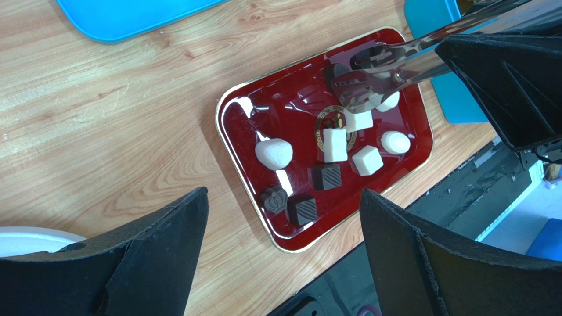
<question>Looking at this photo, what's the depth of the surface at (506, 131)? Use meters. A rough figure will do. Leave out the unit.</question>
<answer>0.17</answer>
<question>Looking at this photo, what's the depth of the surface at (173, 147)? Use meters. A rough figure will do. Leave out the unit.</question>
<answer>0.24</answer>
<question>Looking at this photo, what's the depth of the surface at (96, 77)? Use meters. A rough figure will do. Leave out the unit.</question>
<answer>0.22</answer>
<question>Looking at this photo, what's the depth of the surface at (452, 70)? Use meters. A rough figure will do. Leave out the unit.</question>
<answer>0.18</answer>
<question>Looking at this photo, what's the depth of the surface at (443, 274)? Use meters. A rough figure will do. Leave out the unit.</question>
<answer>0.07</answer>
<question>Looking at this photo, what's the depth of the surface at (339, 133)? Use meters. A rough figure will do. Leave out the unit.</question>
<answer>0.29</answer>
